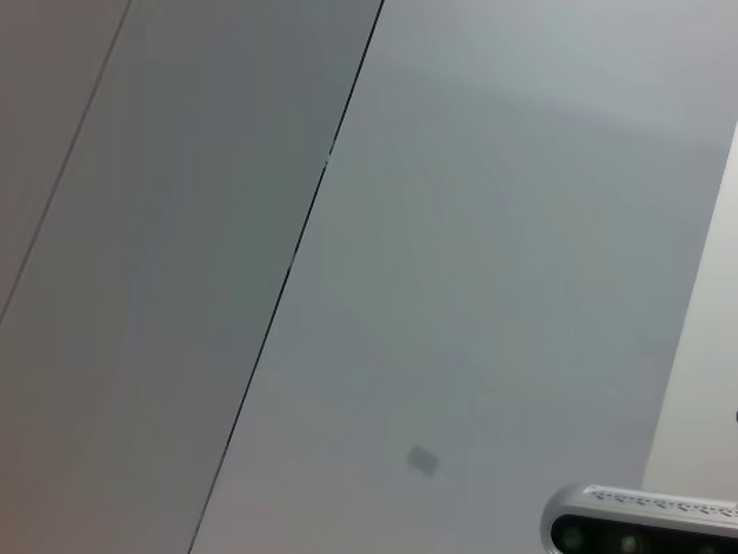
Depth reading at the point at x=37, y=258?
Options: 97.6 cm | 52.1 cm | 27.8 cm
52.1 cm
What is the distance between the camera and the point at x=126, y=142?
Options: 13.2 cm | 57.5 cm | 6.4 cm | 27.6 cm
57.5 cm
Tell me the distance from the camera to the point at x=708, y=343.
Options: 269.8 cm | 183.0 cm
269.8 cm
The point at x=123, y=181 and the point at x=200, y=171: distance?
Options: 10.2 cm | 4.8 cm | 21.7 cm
10.2 cm
